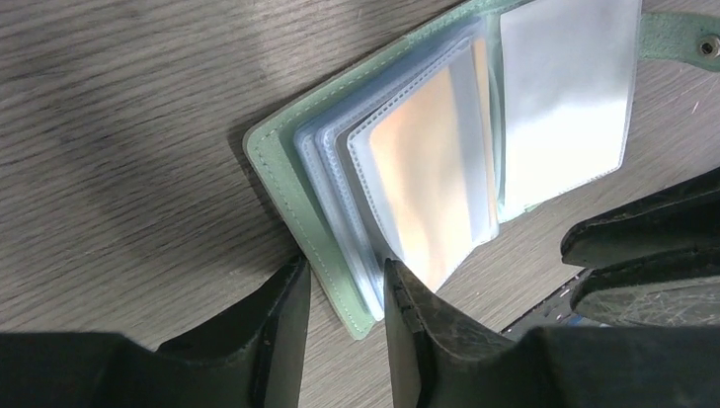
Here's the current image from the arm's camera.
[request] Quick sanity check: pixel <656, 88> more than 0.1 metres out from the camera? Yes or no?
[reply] Yes
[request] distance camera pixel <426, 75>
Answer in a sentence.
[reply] The distance between the lens and pixel <426, 75> is 0.126 metres.
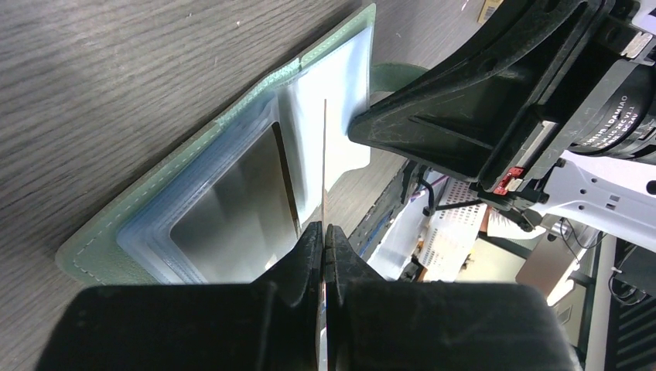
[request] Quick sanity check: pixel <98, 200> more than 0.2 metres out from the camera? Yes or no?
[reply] No
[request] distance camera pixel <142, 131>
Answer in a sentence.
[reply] The distance between the lens and pixel <142, 131> is 0.092 metres.
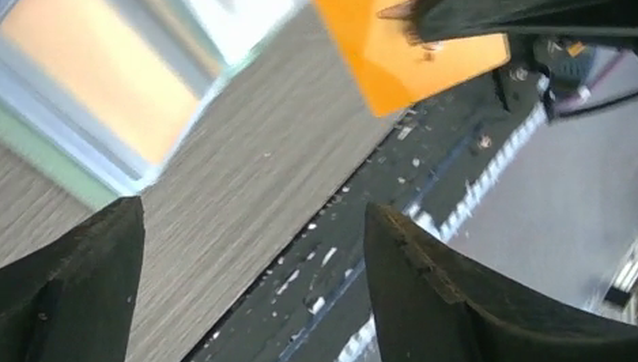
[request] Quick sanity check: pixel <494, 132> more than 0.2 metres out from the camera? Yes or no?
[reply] Yes
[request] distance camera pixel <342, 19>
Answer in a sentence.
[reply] The distance between the lens and pixel <342, 19> is 0.188 metres.
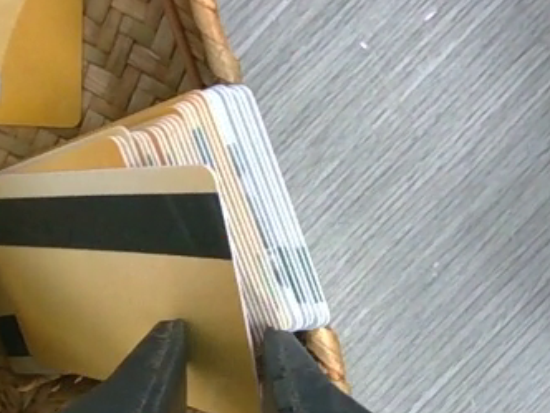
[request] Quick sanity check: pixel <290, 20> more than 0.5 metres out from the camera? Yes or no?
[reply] No
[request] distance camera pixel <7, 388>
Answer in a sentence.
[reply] The distance between the lens and pixel <7, 388> is 0.184 metres.
